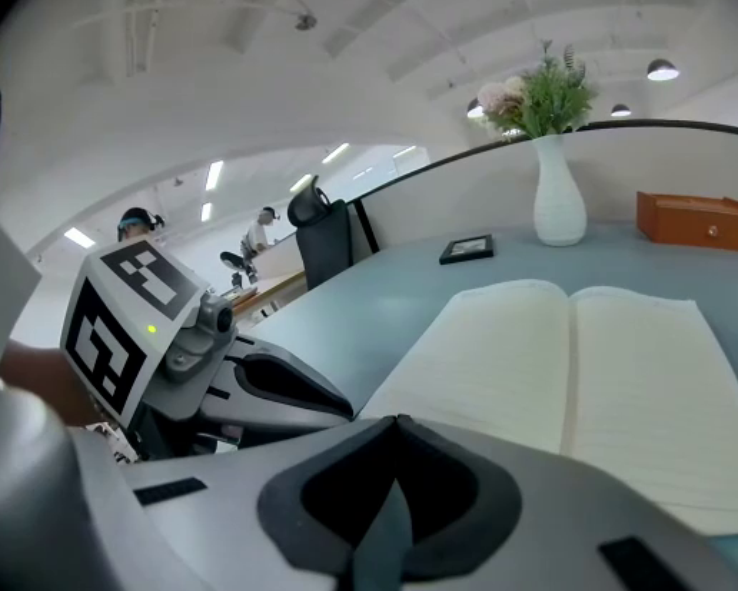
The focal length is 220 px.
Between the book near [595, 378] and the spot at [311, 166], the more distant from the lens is the spot at [311, 166].
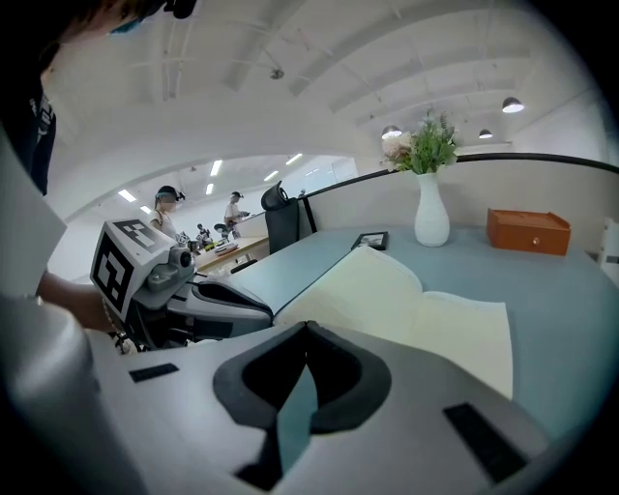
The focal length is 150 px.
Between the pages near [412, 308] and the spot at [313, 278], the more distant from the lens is the spot at [313, 278].
